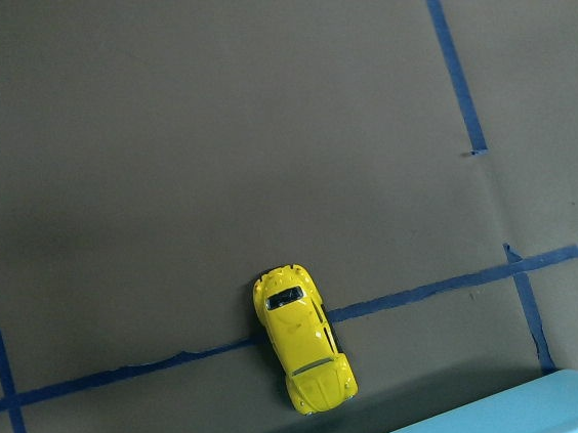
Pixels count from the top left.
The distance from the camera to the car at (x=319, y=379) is 32 centimetres.
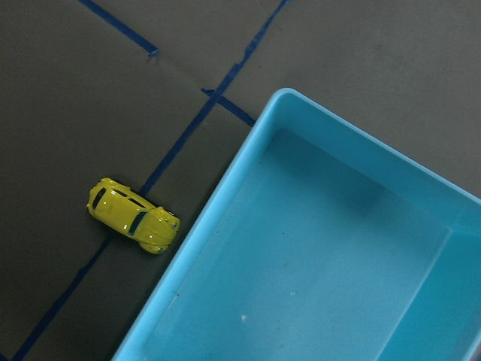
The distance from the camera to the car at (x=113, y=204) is 36 centimetres.
